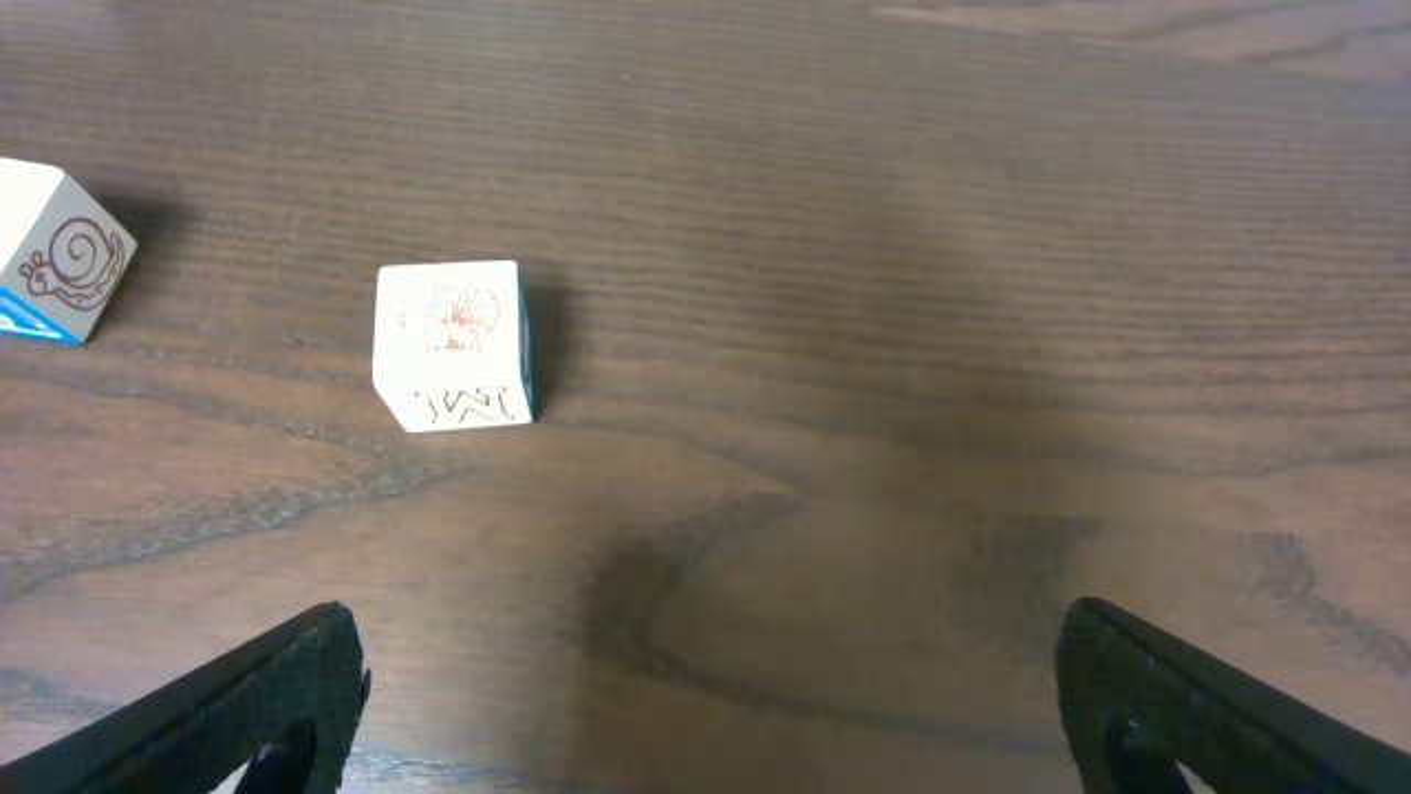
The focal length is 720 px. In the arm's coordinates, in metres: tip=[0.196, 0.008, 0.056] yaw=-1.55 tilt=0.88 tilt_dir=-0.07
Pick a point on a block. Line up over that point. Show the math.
Block: at (67, 245)
Spot straight below the gripper: (666, 688)
Gap right in the picture ~ -0.139 m
Gap up in the picture ~ 0.089 m
Picture right, in the arm's axes = (cos(yaw), sin(yaw)) = (cos(-1.55), sin(-1.55)) = (0.021, -1.000)
Picture up, in the arm's axes = (-sin(yaw), cos(yaw)) = (1.000, 0.021)
Move = gap right * picture right + gap up * picture up = -0.139 * (0.021, -1.000) + 0.089 * (1.000, 0.021) = (0.086, 0.141) m
Target = tip + move = (0.196, 0.008) + (0.086, 0.141) = (0.282, 0.149) m
Length of the move = sqrt(0.086**2 + 0.141**2) = 0.165 m
Lined up already (within 0.02 m)? 0.165 >= 0.02, so no
